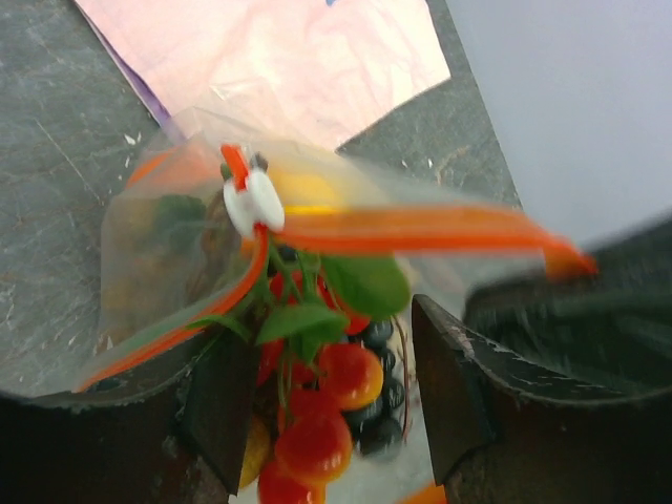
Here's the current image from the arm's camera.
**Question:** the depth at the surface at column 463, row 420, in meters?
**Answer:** 0.087 meters.

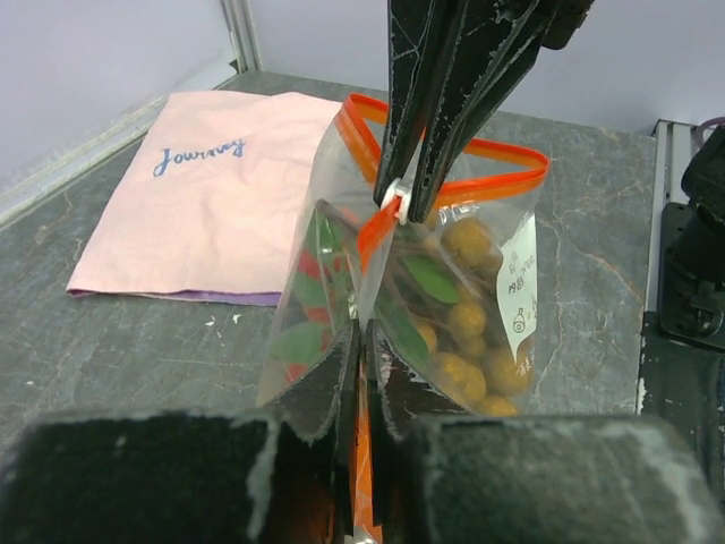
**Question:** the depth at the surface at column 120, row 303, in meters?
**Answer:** 0.442 meters.

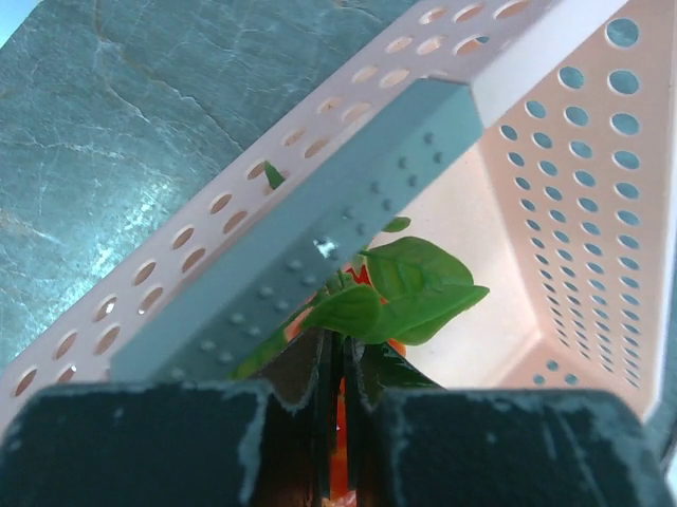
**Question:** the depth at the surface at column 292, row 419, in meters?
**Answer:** 0.042 meters.

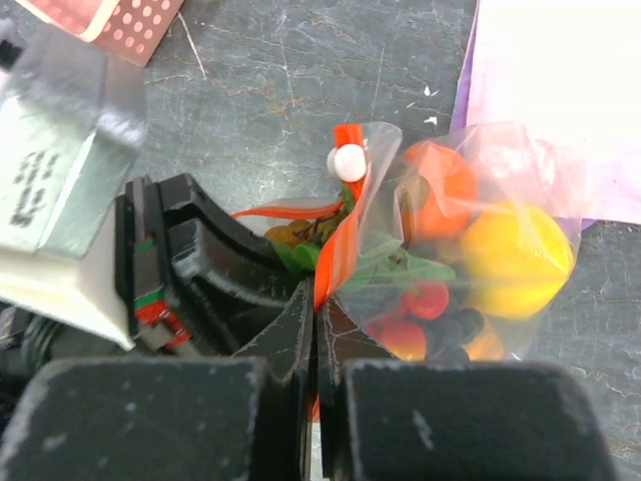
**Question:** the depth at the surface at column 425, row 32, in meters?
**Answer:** 0.327 meters.

